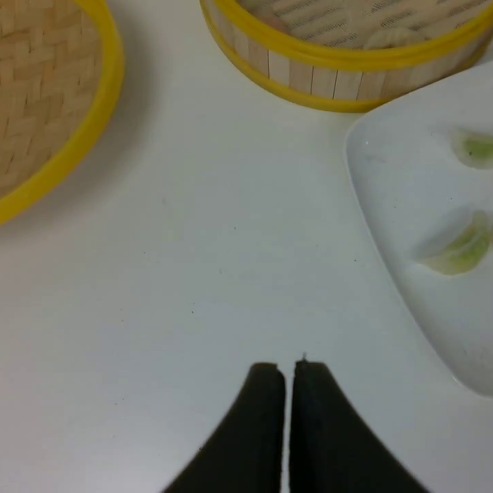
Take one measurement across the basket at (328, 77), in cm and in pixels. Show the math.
Real size ≈ 20.1 cm
Edges: (226, 56), (480, 56)
Size in pixels = 480 - 226 = 254 px
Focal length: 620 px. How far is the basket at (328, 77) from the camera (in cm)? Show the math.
Depth = focal length * real size / size in pixels = 620 * 20.1 / 254 = 49.1 cm
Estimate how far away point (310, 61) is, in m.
0.440
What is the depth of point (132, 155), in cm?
48.7
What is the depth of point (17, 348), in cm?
44.4
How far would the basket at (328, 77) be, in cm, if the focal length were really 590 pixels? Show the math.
Depth = focal length * real size / size in pixels = 590 * 20.1 / 254 = 46.7 cm
